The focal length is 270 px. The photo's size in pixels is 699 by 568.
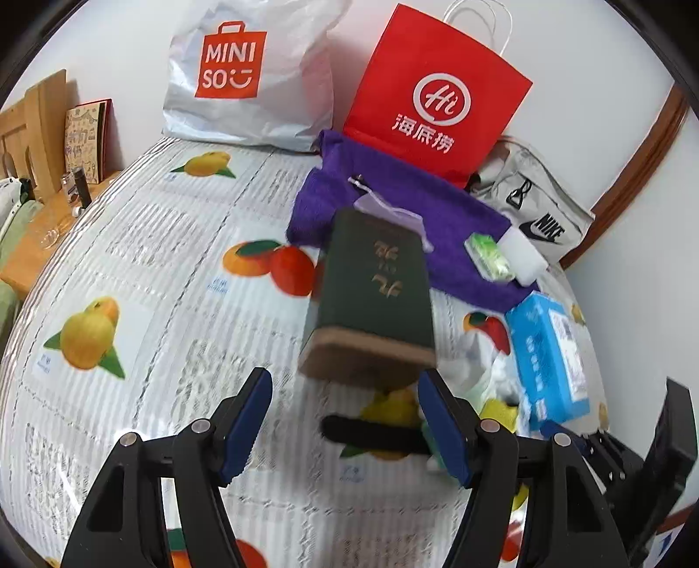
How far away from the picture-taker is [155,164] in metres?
0.241

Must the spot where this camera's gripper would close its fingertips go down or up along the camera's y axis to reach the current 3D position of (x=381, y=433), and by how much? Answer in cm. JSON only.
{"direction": "down", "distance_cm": 6.0}

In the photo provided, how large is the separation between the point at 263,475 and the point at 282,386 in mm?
63

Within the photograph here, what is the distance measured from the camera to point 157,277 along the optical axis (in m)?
0.178

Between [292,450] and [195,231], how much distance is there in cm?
20.2

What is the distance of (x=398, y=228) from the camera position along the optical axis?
0.684 ft

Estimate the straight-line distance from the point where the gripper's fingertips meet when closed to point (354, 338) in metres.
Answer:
0.021

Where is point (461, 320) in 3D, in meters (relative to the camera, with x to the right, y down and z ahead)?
(0.125, 0.018, 0.271)

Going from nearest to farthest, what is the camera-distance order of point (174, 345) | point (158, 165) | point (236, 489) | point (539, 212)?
point (236, 489), point (174, 345), point (158, 165), point (539, 212)

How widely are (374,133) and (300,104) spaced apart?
0.130 m

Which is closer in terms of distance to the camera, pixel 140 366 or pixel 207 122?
pixel 140 366

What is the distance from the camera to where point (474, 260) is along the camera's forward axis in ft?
1.078

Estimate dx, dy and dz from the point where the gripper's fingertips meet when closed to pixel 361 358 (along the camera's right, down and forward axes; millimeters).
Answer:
(9, -3, 21)

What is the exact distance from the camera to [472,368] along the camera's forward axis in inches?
7.97

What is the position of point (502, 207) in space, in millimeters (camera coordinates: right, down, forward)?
(285, -174, 404)

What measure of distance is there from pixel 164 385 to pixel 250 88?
12.07 inches

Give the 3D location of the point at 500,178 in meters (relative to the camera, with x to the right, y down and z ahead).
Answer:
(0.279, -0.225, 0.386)

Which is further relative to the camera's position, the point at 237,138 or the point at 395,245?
the point at 237,138

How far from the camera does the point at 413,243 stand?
206 millimetres

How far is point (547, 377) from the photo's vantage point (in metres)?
0.220

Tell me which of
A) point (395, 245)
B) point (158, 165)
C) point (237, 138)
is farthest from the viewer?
point (237, 138)

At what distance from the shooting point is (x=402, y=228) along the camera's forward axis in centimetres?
21.1

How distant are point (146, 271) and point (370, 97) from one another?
353mm

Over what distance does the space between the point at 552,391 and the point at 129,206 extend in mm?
483

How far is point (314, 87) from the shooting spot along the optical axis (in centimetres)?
25.0

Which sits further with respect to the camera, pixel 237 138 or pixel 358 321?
pixel 237 138

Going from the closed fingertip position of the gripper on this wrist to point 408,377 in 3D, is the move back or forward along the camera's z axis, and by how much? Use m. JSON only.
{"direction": "forward", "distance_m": 0.040}
